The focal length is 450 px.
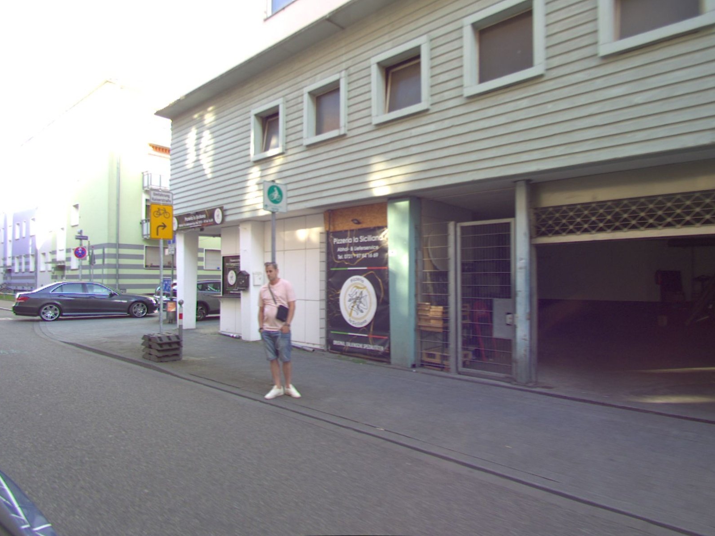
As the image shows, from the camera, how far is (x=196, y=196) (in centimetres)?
1243

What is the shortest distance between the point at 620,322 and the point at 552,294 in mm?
2363

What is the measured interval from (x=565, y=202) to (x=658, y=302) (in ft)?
35.0

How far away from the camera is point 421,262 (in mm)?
8071

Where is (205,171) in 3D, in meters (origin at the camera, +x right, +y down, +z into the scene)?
(-4.10, -2.53, 12.12)

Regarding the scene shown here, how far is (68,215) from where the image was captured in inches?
1156

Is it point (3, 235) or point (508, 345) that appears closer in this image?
point (508, 345)

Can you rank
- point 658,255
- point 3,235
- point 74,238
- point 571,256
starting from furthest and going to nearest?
1. point 3,235
2. point 74,238
3. point 571,256
4. point 658,255

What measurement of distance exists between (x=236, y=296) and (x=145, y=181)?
1773 cm

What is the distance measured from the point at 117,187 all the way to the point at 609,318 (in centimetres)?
2516

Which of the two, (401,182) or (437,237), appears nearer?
(401,182)

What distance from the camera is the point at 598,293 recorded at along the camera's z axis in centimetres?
1548

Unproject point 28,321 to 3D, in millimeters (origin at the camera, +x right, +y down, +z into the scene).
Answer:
(-11549, 1831, 15745)

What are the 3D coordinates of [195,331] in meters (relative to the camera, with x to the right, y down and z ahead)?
(-4.83, 1.83, 13.37)

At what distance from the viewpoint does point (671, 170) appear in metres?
5.72

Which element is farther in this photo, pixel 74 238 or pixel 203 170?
pixel 74 238

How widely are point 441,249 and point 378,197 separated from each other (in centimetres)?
151

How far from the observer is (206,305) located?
54.5 feet

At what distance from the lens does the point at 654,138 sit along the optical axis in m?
5.22

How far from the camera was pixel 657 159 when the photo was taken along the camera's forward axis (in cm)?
574

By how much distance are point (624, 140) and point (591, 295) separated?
11.5 meters

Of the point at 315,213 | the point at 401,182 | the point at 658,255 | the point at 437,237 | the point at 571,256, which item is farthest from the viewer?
the point at 571,256

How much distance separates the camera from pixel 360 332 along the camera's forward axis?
28.7 ft
